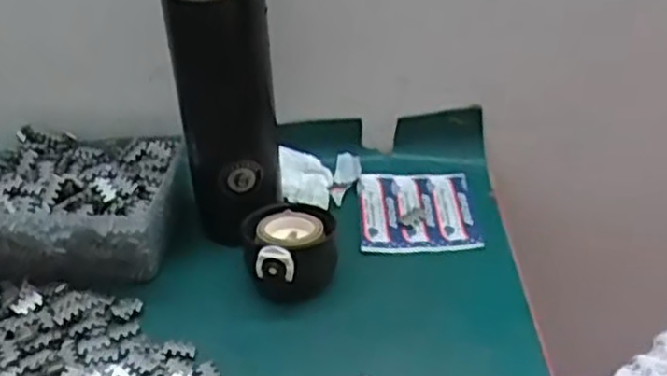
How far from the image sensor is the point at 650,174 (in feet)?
2.085

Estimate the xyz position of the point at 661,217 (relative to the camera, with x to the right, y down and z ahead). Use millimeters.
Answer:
(295, 27, 676)

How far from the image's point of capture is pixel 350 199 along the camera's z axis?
574mm

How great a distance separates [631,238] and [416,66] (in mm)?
292

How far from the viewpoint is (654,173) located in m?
0.633

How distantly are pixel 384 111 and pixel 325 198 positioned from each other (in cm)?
10.4

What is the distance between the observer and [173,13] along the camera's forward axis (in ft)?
1.484

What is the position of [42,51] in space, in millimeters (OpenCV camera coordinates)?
(-230, -108, 581)

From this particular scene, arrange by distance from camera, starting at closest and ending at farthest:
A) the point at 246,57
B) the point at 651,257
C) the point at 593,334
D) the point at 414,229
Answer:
the point at 246,57, the point at 414,229, the point at 651,257, the point at 593,334

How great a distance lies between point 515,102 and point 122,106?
317 mm

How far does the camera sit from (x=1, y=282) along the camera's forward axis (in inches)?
20.25

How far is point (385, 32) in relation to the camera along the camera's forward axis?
524 millimetres

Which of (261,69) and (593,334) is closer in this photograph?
(261,69)

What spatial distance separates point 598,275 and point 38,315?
52.6 cm

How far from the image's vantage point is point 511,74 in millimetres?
537

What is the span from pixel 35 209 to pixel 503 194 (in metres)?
0.402

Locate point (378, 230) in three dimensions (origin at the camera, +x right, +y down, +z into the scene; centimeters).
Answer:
(3.3, 3.1, 54.2)

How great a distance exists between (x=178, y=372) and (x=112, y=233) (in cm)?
10.6

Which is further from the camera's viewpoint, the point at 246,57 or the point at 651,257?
the point at 651,257

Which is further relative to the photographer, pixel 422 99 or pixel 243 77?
pixel 422 99

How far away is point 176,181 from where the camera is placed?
52.8cm

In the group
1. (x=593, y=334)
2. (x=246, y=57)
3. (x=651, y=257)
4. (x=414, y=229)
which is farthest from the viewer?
(x=593, y=334)

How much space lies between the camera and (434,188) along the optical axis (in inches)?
22.90
